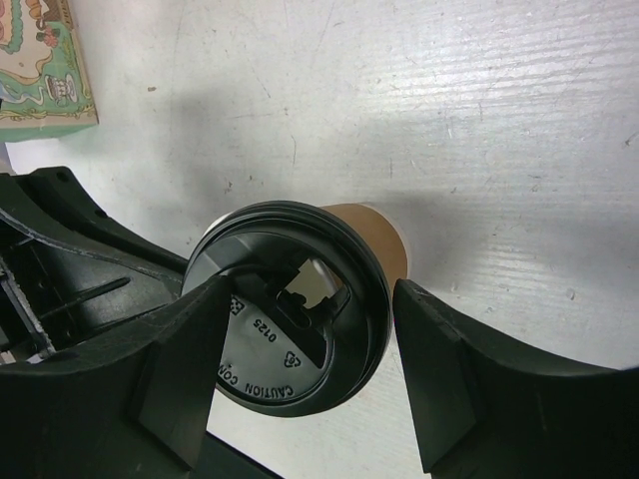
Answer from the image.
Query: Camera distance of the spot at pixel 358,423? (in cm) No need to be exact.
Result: 28 cm
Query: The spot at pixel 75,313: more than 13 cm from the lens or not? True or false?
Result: True
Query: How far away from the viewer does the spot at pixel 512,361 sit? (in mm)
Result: 72 mm
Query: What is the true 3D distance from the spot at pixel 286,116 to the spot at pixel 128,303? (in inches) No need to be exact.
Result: 6 in
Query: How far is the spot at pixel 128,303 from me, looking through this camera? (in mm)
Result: 204 mm
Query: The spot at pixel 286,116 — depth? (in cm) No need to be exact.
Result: 25 cm
